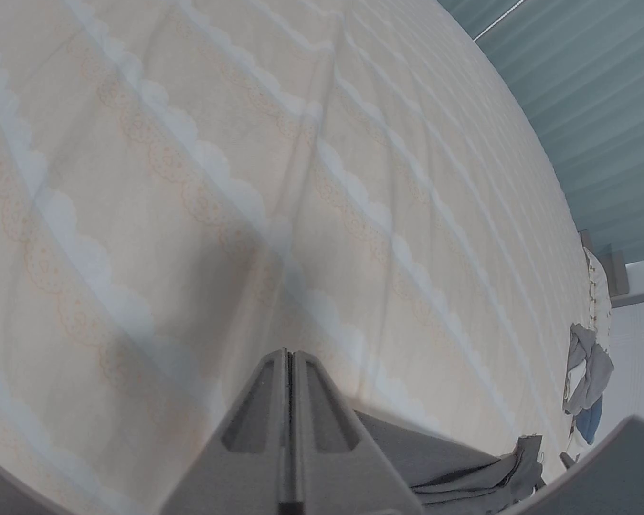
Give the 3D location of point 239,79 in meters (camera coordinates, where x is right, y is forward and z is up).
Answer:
(-0.053, 0.135, 0.119)

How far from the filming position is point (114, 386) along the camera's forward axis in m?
0.08

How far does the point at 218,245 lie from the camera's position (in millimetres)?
113

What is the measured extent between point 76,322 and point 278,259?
101 mm

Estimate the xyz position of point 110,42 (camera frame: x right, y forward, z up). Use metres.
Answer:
(-0.134, 0.088, 0.138)

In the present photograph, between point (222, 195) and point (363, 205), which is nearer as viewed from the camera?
point (222, 195)

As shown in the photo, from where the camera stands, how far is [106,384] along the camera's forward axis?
0.08m

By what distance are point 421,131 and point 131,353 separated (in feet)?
0.97

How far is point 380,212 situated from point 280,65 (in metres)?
0.14

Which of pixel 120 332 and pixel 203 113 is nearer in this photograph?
pixel 120 332

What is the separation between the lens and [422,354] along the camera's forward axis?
0.582 ft

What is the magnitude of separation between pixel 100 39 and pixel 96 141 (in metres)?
0.09

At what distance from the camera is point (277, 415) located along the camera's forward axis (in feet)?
0.20

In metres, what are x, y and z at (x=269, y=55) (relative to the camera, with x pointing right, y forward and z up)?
(-0.037, 0.153, 0.157)

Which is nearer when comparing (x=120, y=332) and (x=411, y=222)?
(x=120, y=332)

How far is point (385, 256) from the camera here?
0.562ft

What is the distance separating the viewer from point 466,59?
473 mm

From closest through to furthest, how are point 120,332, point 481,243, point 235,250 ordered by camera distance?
point 120,332
point 235,250
point 481,243

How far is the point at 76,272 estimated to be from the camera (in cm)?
7.6

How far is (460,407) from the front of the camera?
19.7cm

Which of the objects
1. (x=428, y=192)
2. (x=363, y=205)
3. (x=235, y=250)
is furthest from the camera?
(x=428, y=192)

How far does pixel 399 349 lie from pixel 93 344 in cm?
17.4
